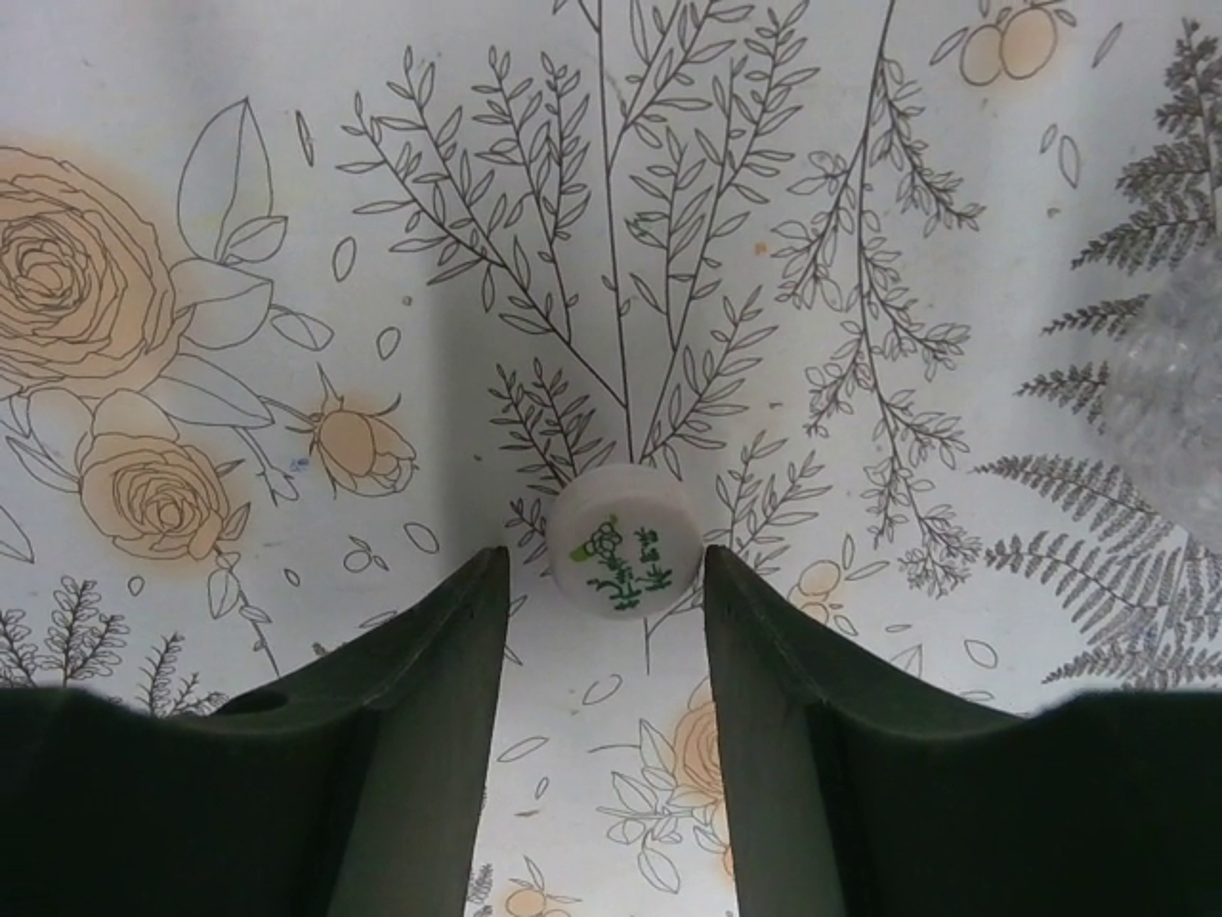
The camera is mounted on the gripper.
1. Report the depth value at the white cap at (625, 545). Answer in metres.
0.141
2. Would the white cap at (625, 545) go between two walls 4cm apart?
Yes
